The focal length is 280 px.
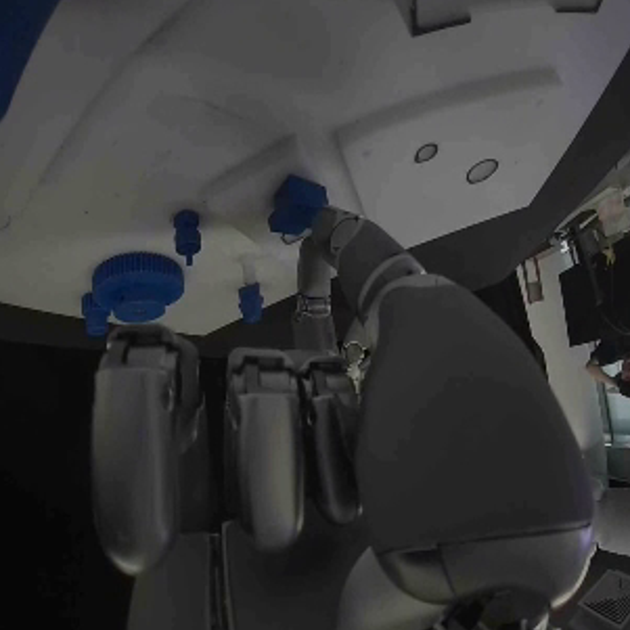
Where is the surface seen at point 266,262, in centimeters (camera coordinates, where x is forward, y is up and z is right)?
(21.9, 3.3, -3.8)

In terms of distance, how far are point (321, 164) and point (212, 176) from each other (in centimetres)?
5.2

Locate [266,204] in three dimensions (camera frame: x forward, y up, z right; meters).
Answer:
(0.144, 0.047, -0.026)

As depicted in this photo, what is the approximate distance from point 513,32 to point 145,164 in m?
0.15

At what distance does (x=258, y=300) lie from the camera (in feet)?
0.82

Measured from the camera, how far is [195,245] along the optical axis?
0.14 meters

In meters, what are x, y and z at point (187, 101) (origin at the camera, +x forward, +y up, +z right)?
(0.086, 0.060, -0.048)

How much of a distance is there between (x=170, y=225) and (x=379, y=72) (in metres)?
0.12

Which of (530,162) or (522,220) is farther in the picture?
(522,220)

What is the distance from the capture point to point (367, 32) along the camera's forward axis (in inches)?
2.99

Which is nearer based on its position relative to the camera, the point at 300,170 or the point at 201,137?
the point at 201,137

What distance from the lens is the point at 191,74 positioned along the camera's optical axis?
7.7cm

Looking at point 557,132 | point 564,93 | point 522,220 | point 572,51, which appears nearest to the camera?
point 572,51

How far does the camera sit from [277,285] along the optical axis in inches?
10.54

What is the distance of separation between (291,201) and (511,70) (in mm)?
115

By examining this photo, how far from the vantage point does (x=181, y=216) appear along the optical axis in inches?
5.41

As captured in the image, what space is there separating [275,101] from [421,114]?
0.06m

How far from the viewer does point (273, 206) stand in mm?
146

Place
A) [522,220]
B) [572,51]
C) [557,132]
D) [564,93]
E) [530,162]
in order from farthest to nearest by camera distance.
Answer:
1. [522,220]
2. [530,162]
3. [557,132]
4. [564,93]
5. [572,51]

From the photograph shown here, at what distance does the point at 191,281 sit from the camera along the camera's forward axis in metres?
0.21

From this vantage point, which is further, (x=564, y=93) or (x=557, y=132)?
(x=557, y=132)

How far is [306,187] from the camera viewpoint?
0.439 feet

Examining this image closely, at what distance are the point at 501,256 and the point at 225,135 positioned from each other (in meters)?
0.44
